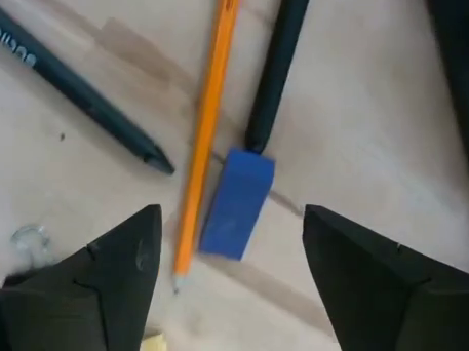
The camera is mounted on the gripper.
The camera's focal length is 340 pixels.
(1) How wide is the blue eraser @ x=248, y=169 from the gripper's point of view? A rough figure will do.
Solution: around 2 cm
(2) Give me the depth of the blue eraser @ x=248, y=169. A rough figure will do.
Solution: around 14 cm
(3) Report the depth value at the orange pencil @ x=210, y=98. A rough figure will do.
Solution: around 13 cm
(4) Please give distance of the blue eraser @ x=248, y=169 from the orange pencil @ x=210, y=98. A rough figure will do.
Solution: around 3 cm
